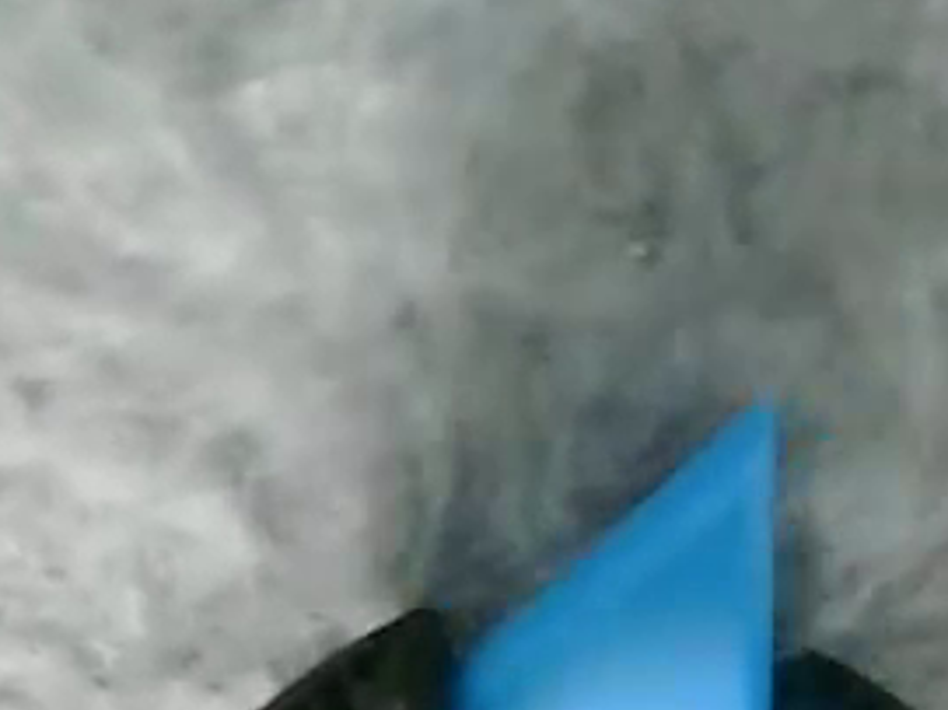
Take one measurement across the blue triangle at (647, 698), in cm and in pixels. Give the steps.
True span ≈ 2.3 cm
Edge pixels: (454, 694), (772, 701)
Apparent span = √((772 − 454)² + (701 − 694)²) = 318 px
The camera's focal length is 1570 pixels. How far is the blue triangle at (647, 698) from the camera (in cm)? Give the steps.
Distance = focal length × true span / apparent span = 1570 × 2.3 / 318 = 11.4 cm
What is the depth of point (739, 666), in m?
0.105
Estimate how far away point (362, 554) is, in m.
0.115
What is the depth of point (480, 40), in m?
0.095
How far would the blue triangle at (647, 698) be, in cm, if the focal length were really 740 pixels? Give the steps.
Distance = focal length × true span / apparent span = 740 × 2.3 / 318 = 5.4 cm
